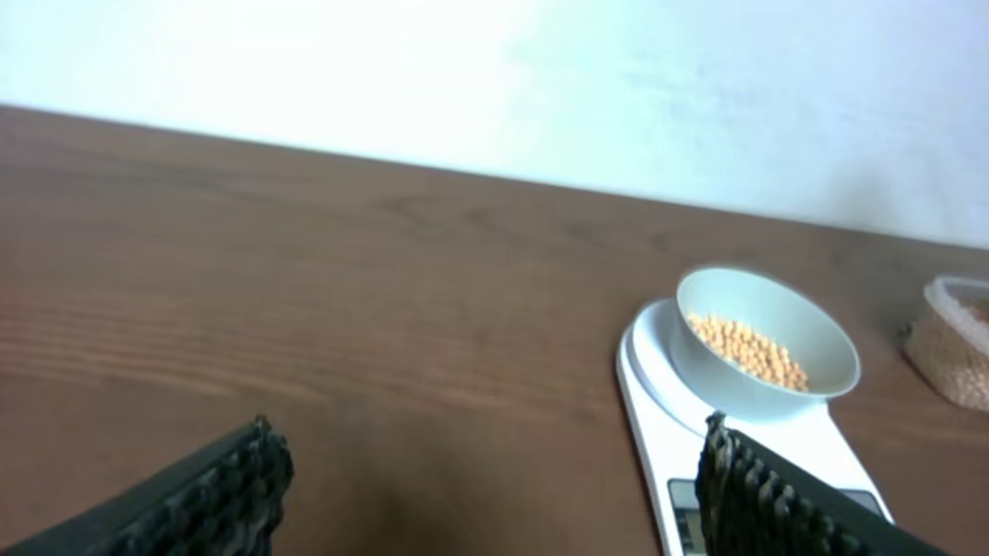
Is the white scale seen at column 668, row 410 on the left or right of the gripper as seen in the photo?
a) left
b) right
b
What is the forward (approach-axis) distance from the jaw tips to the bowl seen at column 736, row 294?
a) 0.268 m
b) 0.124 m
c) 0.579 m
a
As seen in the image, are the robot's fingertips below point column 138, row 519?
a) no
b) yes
a
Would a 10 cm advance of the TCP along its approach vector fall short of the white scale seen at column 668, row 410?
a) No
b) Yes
b
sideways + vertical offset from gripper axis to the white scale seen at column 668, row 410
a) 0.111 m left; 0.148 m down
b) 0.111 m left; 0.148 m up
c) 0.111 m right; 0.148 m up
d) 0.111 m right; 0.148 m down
d
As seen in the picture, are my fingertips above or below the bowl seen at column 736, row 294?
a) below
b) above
a
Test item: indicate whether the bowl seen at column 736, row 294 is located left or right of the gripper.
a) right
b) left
a
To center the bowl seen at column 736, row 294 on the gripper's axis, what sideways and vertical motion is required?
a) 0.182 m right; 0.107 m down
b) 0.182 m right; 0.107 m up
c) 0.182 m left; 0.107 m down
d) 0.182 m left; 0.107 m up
a
